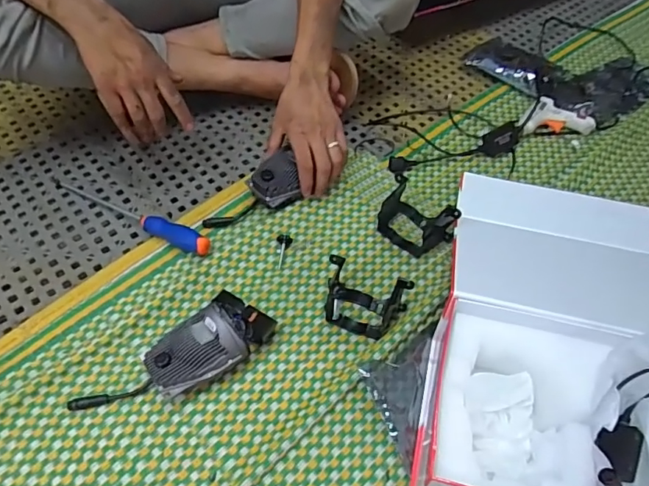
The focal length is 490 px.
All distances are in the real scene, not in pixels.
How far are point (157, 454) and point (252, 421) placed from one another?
0.11 m

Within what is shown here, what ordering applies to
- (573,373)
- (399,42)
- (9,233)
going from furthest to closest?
(399,42)
(9,233)
(573,373)

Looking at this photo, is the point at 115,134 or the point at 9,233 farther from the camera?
the point at 115,134

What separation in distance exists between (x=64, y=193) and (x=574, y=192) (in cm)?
80.1

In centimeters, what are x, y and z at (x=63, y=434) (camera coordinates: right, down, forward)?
(-29.6, 21.9, 54.7)

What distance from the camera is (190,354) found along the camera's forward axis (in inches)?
21.58

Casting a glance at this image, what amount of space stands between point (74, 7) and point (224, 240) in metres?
0.34

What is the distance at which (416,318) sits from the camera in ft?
2.06

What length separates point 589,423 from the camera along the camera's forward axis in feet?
1.67

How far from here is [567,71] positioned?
3.153ft

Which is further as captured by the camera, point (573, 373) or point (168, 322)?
point (168, 322)

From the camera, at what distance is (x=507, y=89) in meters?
0.96

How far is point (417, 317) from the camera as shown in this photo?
2.068ft

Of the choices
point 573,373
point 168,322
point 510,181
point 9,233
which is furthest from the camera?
point 510,181

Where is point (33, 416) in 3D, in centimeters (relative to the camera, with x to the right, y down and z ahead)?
(-33.6, 20.1, 55.7)

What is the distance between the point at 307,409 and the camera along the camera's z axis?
0.57 m

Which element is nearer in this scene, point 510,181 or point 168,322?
point 168,322

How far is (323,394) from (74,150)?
1.936 feet

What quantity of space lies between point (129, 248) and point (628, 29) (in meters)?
1.11

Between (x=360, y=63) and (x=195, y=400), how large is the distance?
0.73 meters

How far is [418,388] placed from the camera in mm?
589

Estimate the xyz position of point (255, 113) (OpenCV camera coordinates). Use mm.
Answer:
(-123, -230, 903)

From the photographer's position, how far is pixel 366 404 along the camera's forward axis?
577mm
